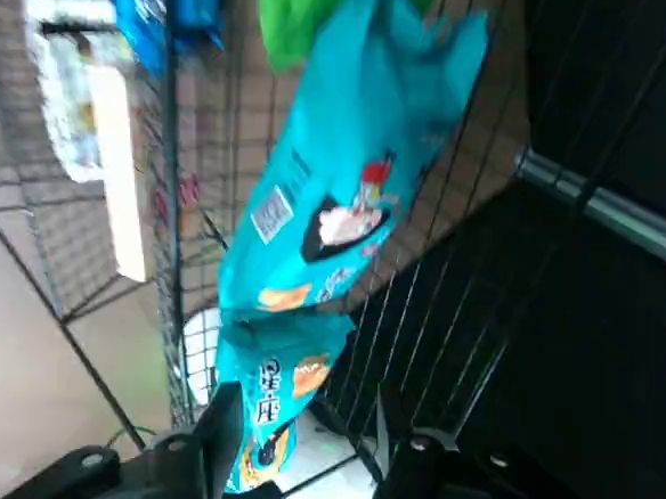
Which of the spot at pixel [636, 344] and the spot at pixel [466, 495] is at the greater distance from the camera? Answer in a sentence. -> Comparing the spot at pixel [466, 495] and the spot at pixel [636, 344], the more distant object is the spot at pixel [636, 344].
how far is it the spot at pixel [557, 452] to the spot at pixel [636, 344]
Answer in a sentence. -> The spot at pixel [557, 452] and the spot at pixel [636, 344] sit about 19.5 centimetres from each other.
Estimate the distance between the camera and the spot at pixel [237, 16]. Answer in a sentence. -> Relative to the camera, the spot at pixel [237, 16] sits at a depth of 45.8 centimetres.
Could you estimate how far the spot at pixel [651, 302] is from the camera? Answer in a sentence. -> From the lens, the spot at pixel [651, 302] is about 65.3 centimetres away.
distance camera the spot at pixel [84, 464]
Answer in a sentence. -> The z-distance from the camera to the spot at pixel [84, 464] is 9.9 centimetres.
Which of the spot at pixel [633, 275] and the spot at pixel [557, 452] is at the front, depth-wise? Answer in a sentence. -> Comparing the spot at pixel [633, 275] with the spot at pixel [557, 452], the nearer to the camera is the spot at pixel [557, 452].
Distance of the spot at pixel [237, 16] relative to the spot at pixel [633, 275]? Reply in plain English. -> Straight-line distance, the spot at pixel [633, 275] to the spot at pixel [237, 16]: 68.0 centimetres.
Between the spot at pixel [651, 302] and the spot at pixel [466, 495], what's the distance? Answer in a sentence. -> Measured in 3D, the distance from the spot at pixel [651, 302] to the spot at pixel [466, 495] is 71.5 centimetres.
